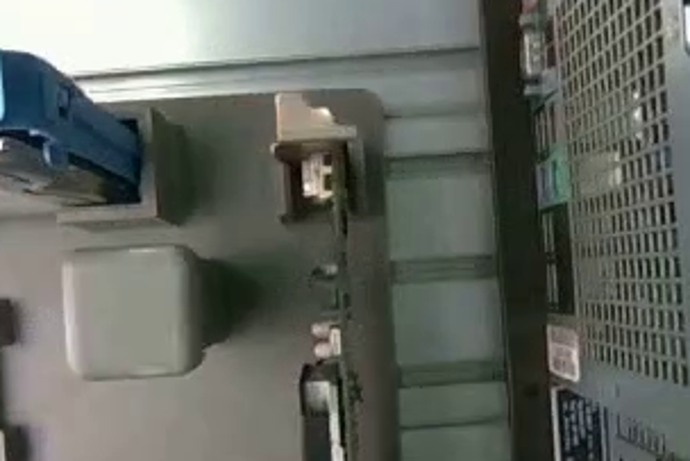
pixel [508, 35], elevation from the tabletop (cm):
1.6
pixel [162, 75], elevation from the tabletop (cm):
0.0
